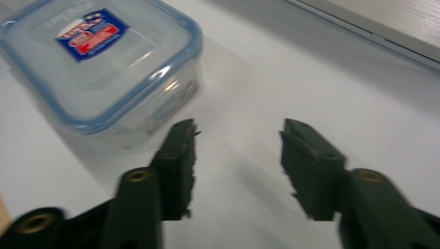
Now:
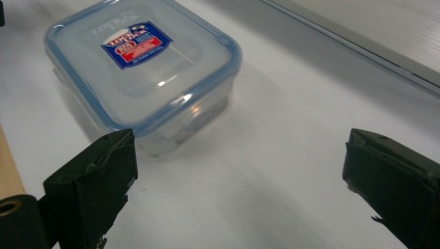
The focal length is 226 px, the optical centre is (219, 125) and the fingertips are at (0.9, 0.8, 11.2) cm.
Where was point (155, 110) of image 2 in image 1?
[115, 102]
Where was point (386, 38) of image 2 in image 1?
[358, 5]
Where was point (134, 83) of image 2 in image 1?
[92, 76]
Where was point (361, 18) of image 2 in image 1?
out of view
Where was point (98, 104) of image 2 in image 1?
[55, 101]
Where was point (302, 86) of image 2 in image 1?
[274, 62]
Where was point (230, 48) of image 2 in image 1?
[190, 29]
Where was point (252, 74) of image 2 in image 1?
[223, 54]
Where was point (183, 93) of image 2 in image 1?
[142, 82]
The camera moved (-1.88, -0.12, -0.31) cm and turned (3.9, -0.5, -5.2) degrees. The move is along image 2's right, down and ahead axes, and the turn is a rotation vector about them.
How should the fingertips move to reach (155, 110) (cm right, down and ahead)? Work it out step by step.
Match in image 1: (115, 102)
Lens distortion: small
Corrected for the turn = (115, 102) rotated by (-3.9, 0.5, 5.2) degrees = (120, 108)
Disparity in x = 120 - 155 = -35 px
Pixels from centre = 120 - 219 = -99 px
Depth = (focal length * move right - pixels from centre * move ahead) / disparity = (226 * (-1.88) - (-99) * (-0.31)) / (-35) = (-424.88 - 30.69) / (-35) = -455.57 / (-35) = 13.0 cm
Right of the camera = (x - centre x) * depth / focal length = (155 - 219) * 13.0 / 226 = -3.7 cm
Down from the camera = (y - centre y) * depth / focal length = (110 - 125) * 13.0 / 226 = -0.9 cm
From the fingertips = (right, down, depth) - fingertips = (-3.7, -0.9, 13.0) - (0.9, 0.8, 11.2) = (-4.6, -1.7, 1.8) cm
Would closing now pinch that exact spot? no
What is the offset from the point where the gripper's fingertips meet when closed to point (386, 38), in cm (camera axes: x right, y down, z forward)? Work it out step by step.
Match in image 1: (358, 5)
Lens distortion: small
Corrected for the turn = (358, 5) rotated by (-3.9, 0.5, 5.2) degrees = (366, 36)
Disparity in x = 366 - 386 = -20 px
Pixels from centre = 366 - 219 = 147 px
Depth = (focal length * move right - pixels from centre * move ahead) / disparity = (226 * (-1.88) - 147 * (-0.31)) / (-20) = (-424.88 - (-45.57)) / (-20) = -379.31 / (-20) = 19.0 cm
Right of the camera: about 14.3 cm
Down from the camera: about -7.3 cm
From the fingertips = (right, down, depth) - fingertips = (14.3, -7.3, 19.0) - (0.9, 0.8, 11.2) = (13.4, -8.1, 7.8) cm
Would closing now pinch that exact spot? no
